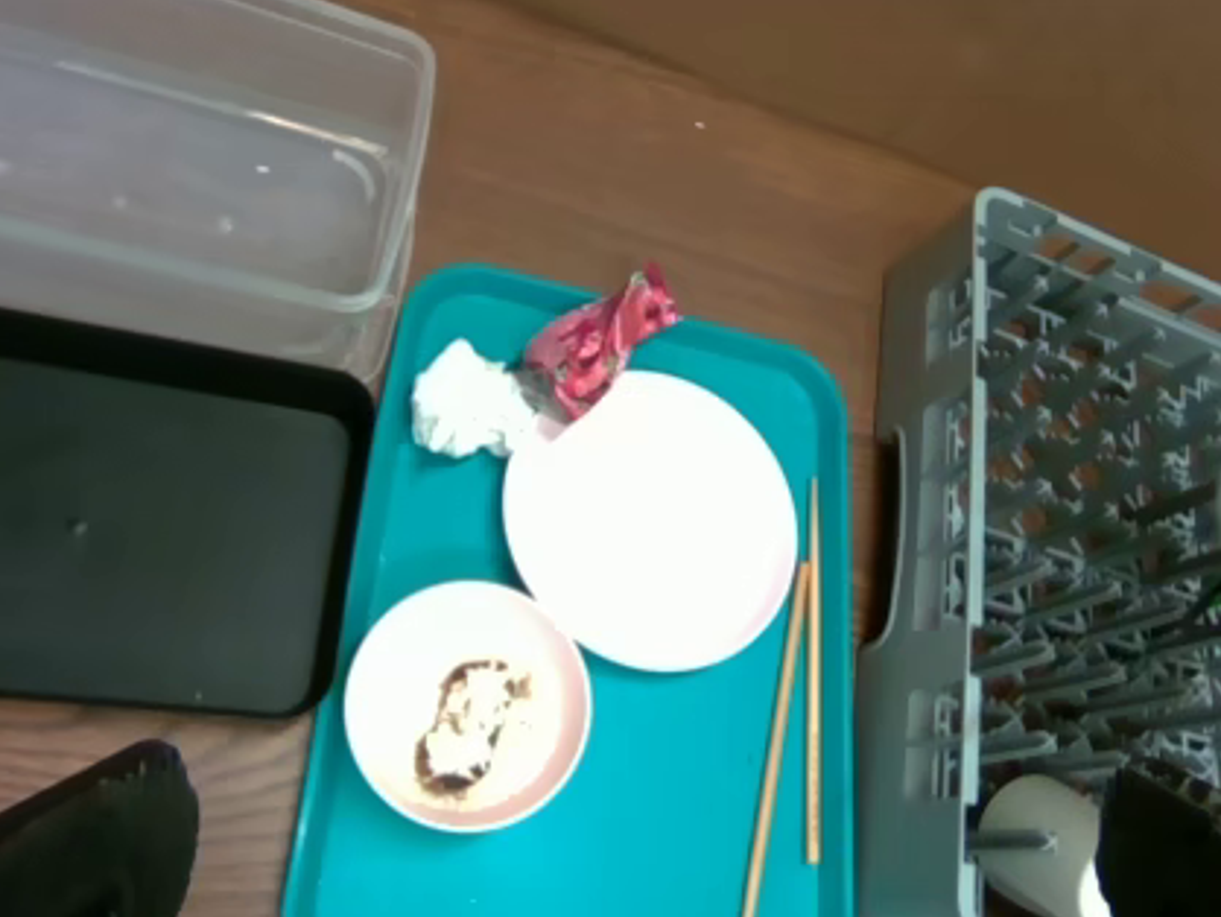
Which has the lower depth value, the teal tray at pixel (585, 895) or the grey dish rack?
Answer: the teal tray
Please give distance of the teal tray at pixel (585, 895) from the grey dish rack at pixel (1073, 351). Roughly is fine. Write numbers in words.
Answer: fifty-five centimetres
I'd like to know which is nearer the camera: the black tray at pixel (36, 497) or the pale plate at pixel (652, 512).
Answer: the black tray
